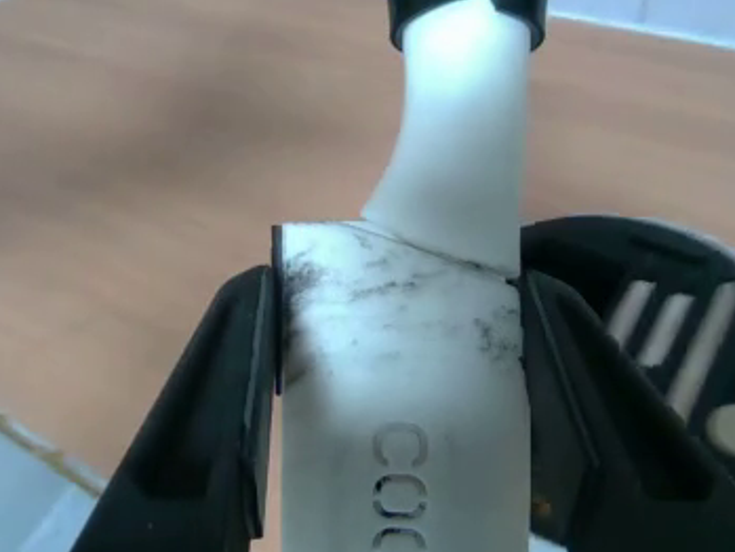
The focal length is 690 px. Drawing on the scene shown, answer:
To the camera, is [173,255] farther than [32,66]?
No

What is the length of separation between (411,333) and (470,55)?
0.06 meters

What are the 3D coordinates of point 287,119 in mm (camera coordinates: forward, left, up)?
(718, 83, 161)

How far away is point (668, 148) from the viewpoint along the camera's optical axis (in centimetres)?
60.1

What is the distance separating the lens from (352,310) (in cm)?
12.9

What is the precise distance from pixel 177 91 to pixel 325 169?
0.774 feet

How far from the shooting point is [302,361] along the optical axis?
0.13 m

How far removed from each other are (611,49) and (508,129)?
0.59 metres

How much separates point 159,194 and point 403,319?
591 mm

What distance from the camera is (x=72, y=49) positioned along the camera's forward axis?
2.849ft

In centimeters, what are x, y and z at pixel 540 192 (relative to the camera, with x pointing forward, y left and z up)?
(59.0, -14.5, 7.0)

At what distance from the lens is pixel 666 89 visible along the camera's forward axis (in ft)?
2.10

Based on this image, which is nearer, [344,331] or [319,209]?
[344,331]

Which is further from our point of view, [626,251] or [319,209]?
[319,209]

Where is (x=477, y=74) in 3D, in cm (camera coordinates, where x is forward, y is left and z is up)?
(13.8, -2.1, 3.9)

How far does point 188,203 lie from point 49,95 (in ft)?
0.97

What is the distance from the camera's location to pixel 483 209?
0.14 meters

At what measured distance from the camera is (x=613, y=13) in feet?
2.16

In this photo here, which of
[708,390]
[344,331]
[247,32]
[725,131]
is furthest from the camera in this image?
[247,32]

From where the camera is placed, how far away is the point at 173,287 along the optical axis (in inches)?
23.34

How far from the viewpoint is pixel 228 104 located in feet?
2.47

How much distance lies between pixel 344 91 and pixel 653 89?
0.30m

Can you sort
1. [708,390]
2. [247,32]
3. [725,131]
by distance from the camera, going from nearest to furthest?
[708,390] → [725,131] → [247,32]
